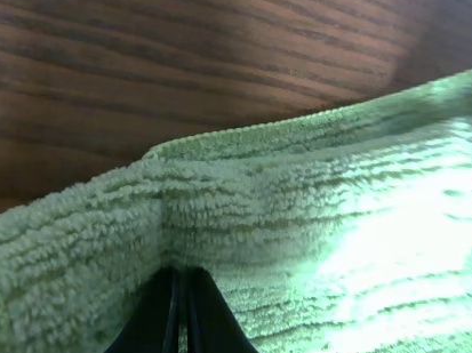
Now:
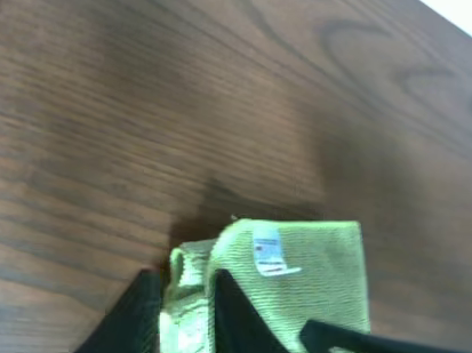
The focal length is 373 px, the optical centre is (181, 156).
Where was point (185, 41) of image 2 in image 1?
out of view
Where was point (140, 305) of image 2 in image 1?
on the gripper
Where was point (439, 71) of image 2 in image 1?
out of view
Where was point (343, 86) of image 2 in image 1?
out of view
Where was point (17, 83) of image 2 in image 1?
out of view
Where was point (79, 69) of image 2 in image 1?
out of view
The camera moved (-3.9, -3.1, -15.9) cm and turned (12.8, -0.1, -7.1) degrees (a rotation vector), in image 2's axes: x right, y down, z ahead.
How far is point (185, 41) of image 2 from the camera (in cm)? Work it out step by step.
Same point in image 1: out of view, so can't triangulate
Depth by eye ~ 25.8 cm
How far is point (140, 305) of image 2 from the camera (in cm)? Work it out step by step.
Same point in image 1: it moves with the camera, so can't triangulate
Depth by eye ~ 7.2 cm
